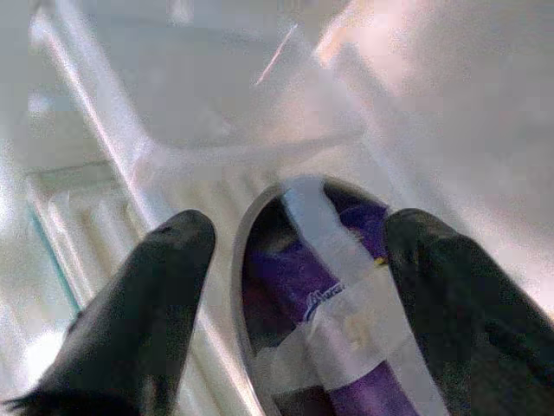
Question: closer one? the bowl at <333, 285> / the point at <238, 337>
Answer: The point at <238, 337>

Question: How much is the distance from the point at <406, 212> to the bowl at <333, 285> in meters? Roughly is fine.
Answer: 0.07 m

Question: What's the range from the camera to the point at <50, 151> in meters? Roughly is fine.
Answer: 0.29 m

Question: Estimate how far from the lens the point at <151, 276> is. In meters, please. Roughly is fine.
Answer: 0.06 m

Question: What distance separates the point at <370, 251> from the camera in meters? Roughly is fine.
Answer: 0.17 m

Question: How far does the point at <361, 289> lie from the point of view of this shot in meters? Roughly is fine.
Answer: 0.16 m

